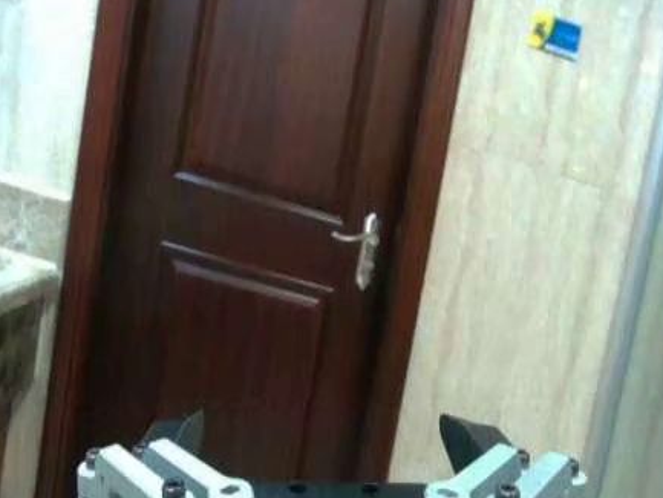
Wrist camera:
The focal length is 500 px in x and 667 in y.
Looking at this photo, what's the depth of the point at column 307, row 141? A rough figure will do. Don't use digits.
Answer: One hundred twenty-five centimetres.
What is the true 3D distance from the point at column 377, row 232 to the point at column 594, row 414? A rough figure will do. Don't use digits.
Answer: Sixty-three centimetres.
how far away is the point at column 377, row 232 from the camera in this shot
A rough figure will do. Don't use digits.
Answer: One hundred twenty-seven centimetres.
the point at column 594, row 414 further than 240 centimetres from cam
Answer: No.
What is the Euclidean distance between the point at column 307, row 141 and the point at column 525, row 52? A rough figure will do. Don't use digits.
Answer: Fifty-five centimetres.
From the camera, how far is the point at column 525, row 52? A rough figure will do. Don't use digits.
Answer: One hundred twenty-three centimetres.
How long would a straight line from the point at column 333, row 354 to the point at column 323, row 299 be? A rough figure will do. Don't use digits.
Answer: Eleven centimetres.
